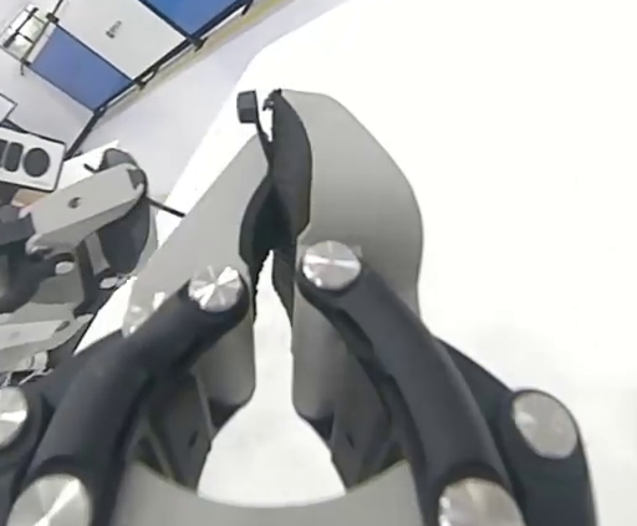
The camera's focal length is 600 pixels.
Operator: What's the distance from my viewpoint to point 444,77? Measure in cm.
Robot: ~37.7 cm
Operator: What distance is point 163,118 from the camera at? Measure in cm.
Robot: ~361.5 cm
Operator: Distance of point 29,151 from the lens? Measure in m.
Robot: ~0.315 m
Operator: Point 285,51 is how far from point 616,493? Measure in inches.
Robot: ~22.7 in
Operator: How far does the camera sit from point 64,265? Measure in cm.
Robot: ~24.6 cm
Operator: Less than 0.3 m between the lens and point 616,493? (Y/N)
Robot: Y
